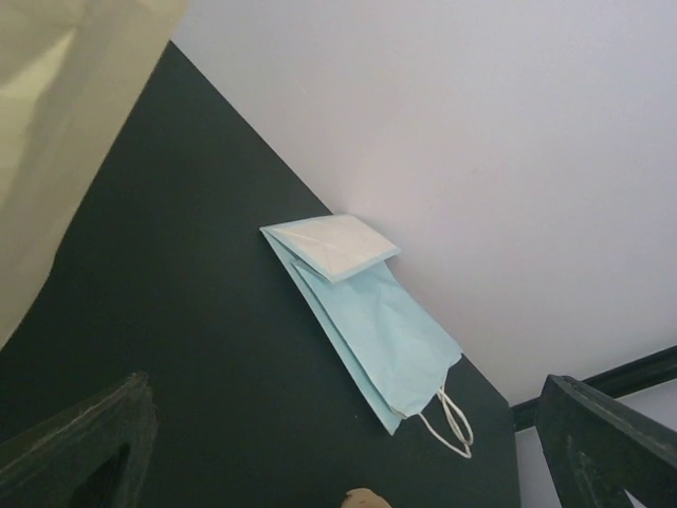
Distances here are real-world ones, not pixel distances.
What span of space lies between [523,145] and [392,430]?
384 millimetres

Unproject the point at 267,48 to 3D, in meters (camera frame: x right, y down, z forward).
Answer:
(-0.092, -0.285, 0.566)

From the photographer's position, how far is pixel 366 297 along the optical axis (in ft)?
1.695

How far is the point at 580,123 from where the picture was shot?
499 mm

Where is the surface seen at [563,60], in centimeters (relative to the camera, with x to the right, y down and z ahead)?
(26.6, -22.6, 47.6)

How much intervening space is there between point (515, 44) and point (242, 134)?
36.0 centimetres

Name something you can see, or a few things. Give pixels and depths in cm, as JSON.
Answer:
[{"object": "blue bag", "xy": [361, 308], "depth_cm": 49.4}]

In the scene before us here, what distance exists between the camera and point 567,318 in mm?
620

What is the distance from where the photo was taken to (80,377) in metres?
0.265

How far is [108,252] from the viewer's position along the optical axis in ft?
1.072

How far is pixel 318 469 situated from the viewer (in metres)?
0.353

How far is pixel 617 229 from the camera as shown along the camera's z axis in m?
0.542

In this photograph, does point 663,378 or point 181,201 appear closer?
point 181,201

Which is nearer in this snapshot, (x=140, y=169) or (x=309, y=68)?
(x=140, y=169)

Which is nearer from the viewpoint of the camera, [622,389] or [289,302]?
[289,302]

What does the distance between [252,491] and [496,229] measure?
1.511 feet

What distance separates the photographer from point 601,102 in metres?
0.483

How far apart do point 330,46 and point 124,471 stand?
561 mm
